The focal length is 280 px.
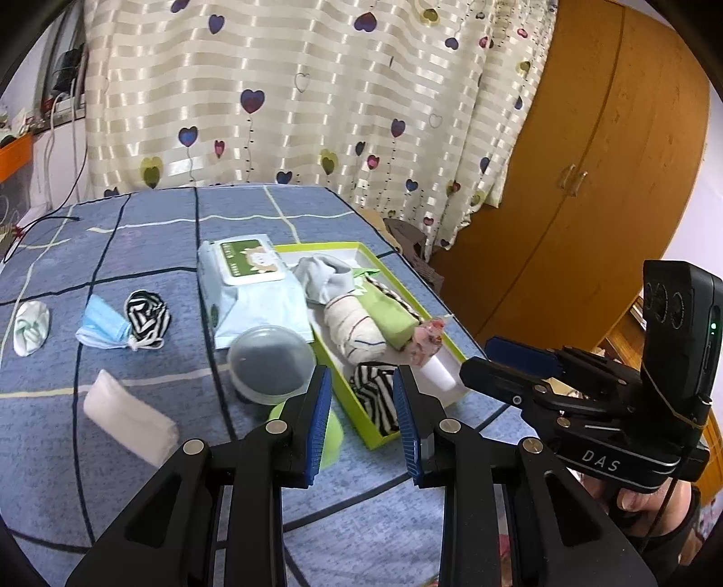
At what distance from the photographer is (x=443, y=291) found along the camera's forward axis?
123.6 centimetres

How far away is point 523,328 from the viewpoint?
944 millimetres

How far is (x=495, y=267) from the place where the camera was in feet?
3.295

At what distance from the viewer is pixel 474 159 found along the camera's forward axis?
83.4 centimetres

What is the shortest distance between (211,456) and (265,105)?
72.1 centimetres

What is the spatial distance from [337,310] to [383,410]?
0.118 m

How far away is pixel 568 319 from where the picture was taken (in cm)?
77.9

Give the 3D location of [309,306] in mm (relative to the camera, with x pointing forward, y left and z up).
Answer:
(343, 62, -5)

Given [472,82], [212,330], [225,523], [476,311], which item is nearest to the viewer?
[225,523]

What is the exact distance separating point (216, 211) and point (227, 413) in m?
0.391

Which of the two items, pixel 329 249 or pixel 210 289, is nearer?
pixel 210 289

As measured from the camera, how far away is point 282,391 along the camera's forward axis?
19.1 centimetres

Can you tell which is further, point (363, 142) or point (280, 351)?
point (363, 142)

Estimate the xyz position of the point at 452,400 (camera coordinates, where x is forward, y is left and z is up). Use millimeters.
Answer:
(293, -107, -112)

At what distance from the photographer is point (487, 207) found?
98.1 cm

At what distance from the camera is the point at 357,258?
0.457 m

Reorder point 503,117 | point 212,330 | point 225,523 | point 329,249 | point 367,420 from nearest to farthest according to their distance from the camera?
point 225,523, point 367,420, point 212,330, point 329,249, point 503,117

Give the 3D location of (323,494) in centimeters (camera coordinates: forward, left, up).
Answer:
(18.8, 2.9, -15.8)

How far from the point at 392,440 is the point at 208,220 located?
0.450 metres

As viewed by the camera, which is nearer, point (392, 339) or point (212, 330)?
point (212, 330)

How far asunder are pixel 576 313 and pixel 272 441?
3.392 ft

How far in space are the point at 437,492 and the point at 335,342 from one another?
0.613 feet

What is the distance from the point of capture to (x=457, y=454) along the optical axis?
0.065m
